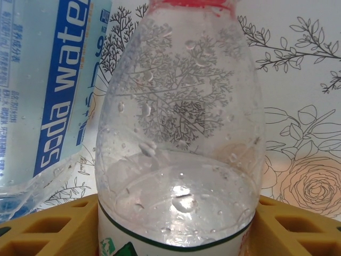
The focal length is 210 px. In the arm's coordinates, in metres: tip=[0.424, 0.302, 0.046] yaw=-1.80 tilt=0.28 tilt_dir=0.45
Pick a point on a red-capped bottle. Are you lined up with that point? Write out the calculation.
Red-capped bottle: at (181, 122)
Spot straight below the gripper: (181, 175)
Gap right in the picture ≈ 0.000 m
Gap up in the picture ≈ 0.031 m
Picture right, in the arm's axes = (cos(yaw), sin(yaw)) = (cos(-1.80), sin(-1.80)) = (-0.227, -0.974)
Picture up, in the arm's axes = (-sin(yaw), cos(yaw)) = (0.974, -0.227)
Move = gap right × picture right + gap up × picture up = 0.000 × (-0.227, -0.974) + 0.031 × (0.974, -0.227) = (0.030, -0.007) m
New position = tip + move = (0.424, 0.302) + (0.030, -0.007) = (0.454, 0.295) m
Length of the move = √(0.030² + (-0.007)²) = 0.031 m
Lined up (within 0.02 m)? 0.031 ≥ 0.02, so no
